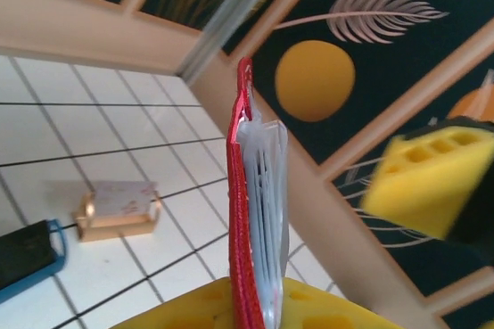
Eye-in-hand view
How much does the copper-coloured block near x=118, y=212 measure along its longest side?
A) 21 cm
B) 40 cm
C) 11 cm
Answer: C)
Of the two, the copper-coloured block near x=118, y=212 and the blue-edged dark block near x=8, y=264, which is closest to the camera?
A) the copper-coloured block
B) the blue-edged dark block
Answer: B)
